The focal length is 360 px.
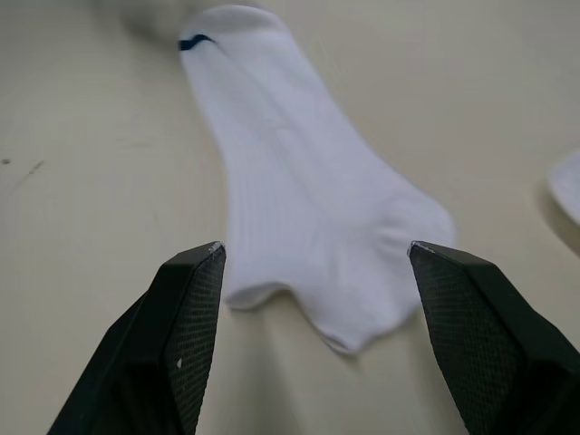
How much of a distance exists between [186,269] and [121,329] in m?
0.017

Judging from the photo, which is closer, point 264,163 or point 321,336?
point 321,336

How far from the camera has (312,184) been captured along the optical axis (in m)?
0.176

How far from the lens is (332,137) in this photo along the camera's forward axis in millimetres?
195

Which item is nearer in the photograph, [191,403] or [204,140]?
[191,403]

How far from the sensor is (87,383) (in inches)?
2.28

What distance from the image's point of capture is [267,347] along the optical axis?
13.3cm

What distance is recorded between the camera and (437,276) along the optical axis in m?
0.088

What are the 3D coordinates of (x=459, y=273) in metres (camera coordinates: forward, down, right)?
(0.076, 0.012, 0.037)

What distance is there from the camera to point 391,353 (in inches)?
5.11

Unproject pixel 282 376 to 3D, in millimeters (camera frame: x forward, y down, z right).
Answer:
(127, 58, -2)

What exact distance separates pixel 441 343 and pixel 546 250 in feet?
0.376

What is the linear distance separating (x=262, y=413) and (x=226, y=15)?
26.7cm

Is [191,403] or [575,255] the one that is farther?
[575,255]

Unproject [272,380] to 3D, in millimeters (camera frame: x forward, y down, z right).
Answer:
(127, 59, -6)

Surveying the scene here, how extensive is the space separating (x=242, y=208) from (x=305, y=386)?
0.266 feet

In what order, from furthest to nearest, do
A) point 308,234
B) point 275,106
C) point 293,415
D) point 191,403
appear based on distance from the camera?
point 275,106
point 308,234
point 293,415
point 191,403

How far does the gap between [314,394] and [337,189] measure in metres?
0.092

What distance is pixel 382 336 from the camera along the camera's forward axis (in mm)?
134

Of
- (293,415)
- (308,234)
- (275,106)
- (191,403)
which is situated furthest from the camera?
(275,106)

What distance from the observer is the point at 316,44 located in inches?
9.71

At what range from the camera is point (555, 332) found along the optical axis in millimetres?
60

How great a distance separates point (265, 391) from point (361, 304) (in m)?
0.049
